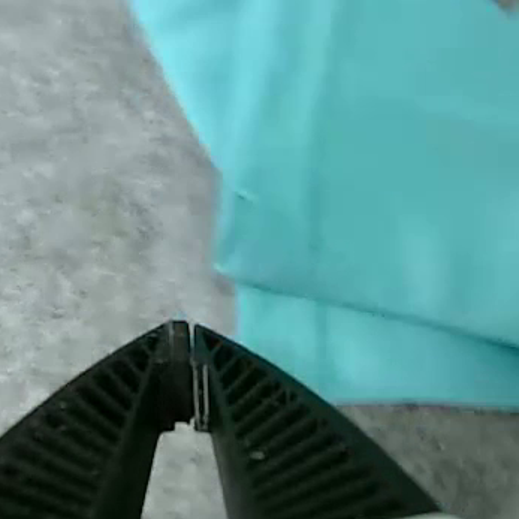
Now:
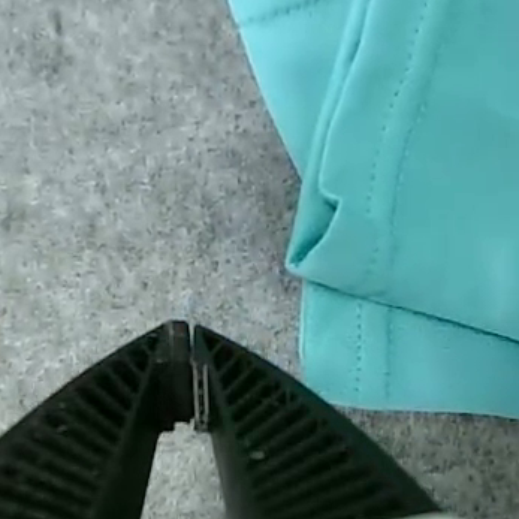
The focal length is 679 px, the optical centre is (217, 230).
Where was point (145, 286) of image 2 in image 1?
[84, 295]
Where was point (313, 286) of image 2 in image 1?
[244, 285]
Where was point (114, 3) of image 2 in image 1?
[27, 19]
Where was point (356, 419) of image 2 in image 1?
hidden
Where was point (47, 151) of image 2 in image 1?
out of view
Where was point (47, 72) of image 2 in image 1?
out of view
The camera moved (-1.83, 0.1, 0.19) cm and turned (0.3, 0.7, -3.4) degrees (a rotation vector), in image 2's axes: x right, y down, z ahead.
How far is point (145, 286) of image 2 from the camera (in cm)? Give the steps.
Same point in image 1: (84, 295)
Lens distortion: small
Corrected for the turn = (84, 295) rotated by (-0.3, -0.7, 3.4) degrees = (72, 290)
Shift in x = 72 − 145 = -73 px
Pixels from centre = 72 − 217 = -145 px
Depth = (focal length × move right − pixels from centre × move ahead) / shift = (679 × (-1.83) − (-145) × 0.19) / (-73) = (-1242.57 − (-27.55)) / (-73) = -1215.02 / (-73) = 16.6 cm
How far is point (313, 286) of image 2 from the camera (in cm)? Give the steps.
Same point in image 1: (244, 285)
Lens distortion: small
Corrected for the turn = (244, 285) rotated by (-0.3, -0.7, 3.4) degrees = (232, 290)
Shift in x = 232 − 313 = -81 px
Pixels from centre = 232 − 217 = 15 px
Depth = (focal length × move right − pixels from centre × move ahead) / shift = (679 × (-1.83) − 15 × 0.19) / (-81) = (-1242.57 − 2.85) / (-81) = -1245.42 / (-81) = 15.4 cm
